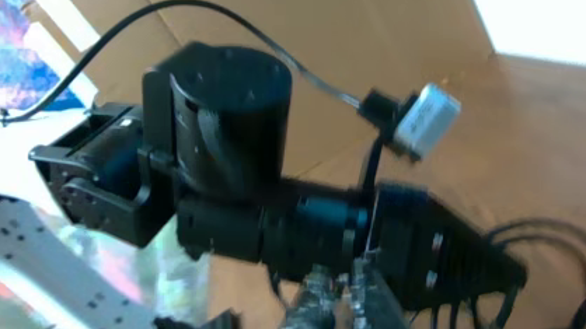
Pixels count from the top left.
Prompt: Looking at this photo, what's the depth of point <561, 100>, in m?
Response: The depth is 0.708 m.

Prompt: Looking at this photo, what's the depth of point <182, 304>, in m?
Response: The depth is 1.073 m.

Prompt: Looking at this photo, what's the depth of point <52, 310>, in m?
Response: The depth is 0.438 m.

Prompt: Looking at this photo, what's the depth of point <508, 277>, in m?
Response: The depth is 0.259 m.

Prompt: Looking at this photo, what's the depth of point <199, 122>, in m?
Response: The depth is 0.207 m.

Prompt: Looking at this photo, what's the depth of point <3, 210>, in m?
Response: The depth is 0.435 m.

